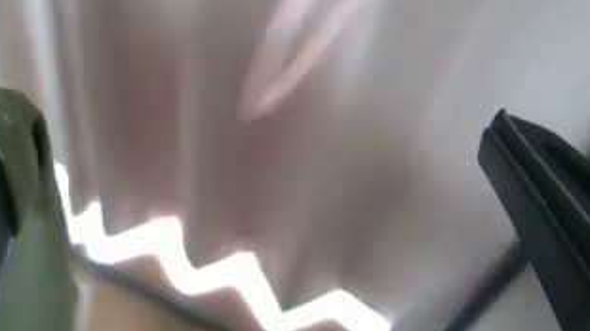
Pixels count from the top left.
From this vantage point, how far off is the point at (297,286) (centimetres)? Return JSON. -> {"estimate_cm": 113.9}
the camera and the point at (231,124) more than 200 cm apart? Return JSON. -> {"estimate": false}
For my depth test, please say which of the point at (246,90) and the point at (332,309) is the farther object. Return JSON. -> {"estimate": "point at (332,309)"}
